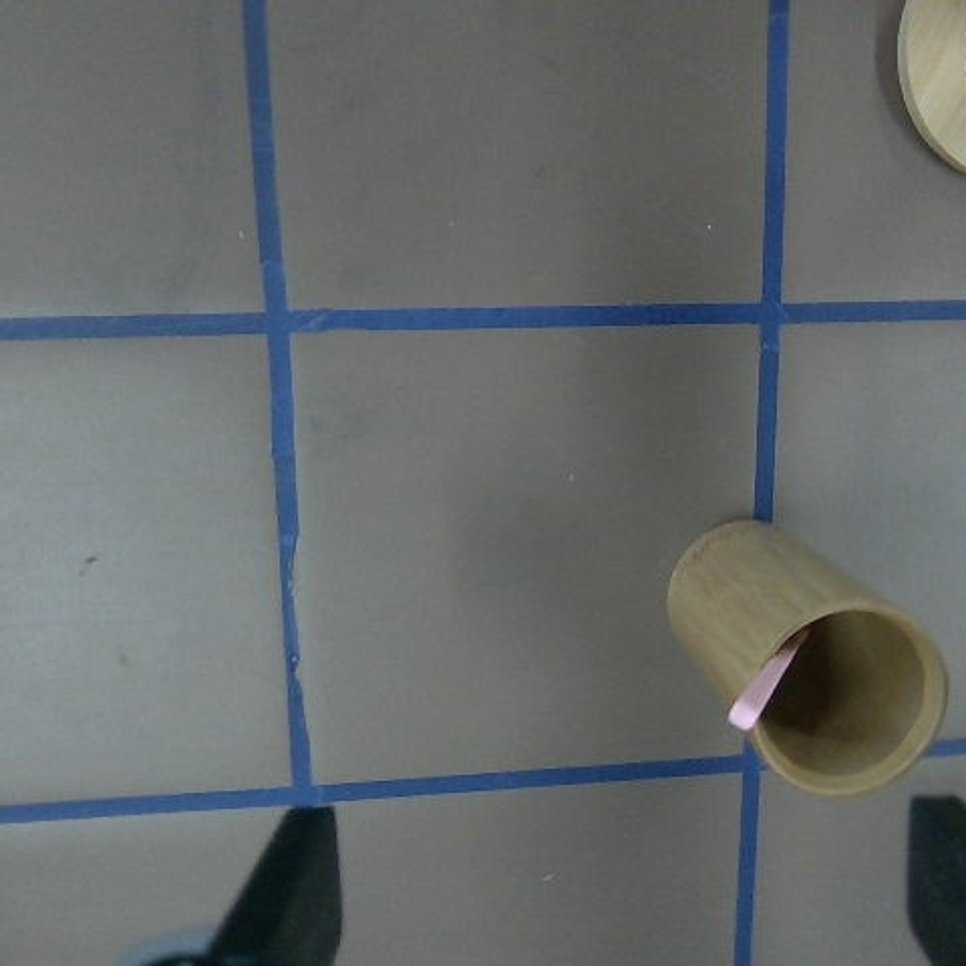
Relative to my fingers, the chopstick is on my right.
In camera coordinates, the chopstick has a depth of 36.5 cm.
